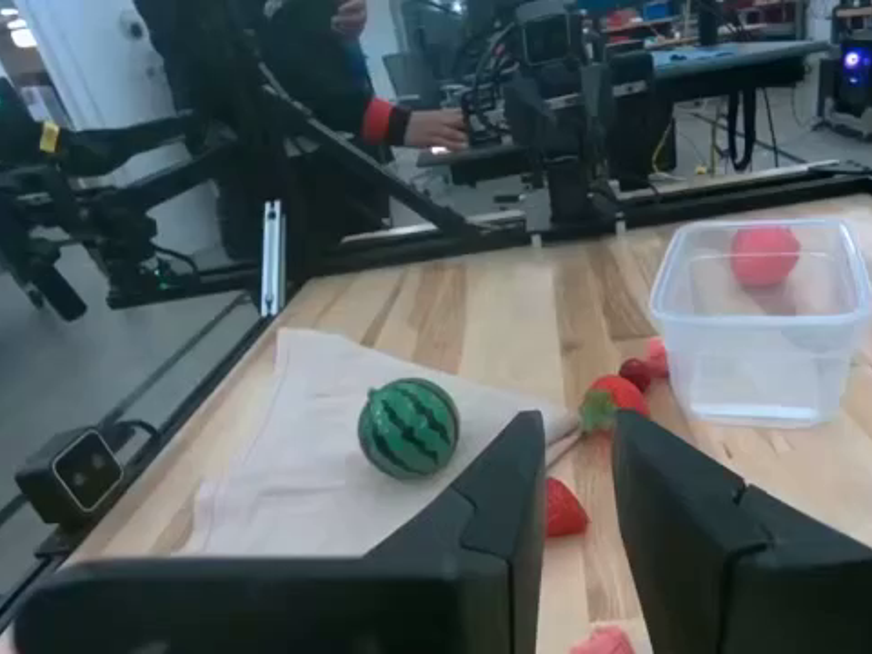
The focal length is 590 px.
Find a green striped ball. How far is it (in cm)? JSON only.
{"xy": [407, 420], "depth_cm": 35.0}
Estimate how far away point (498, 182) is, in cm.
112.8
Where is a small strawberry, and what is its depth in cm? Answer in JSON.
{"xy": [565, 516], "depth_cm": 31.2}
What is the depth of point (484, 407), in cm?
42.3
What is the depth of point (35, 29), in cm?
347.1
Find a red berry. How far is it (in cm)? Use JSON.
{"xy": [634, 369], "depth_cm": 42.6}
